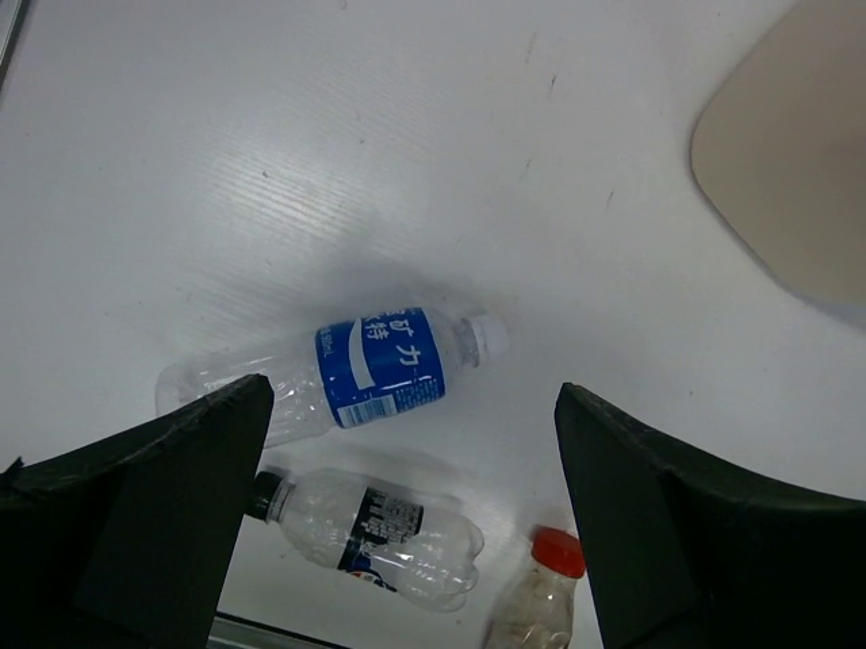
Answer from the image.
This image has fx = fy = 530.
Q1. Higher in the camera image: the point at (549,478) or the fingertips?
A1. The fingertips

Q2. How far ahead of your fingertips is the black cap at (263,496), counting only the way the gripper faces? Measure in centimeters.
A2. 5 centimeters

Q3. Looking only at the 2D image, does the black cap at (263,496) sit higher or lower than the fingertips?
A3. Lower

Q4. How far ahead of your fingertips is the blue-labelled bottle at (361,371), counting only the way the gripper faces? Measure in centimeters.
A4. 9 centimeters

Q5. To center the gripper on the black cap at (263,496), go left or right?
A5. Left

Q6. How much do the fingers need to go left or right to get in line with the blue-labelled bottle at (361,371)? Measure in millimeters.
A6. Left 35 millimeters

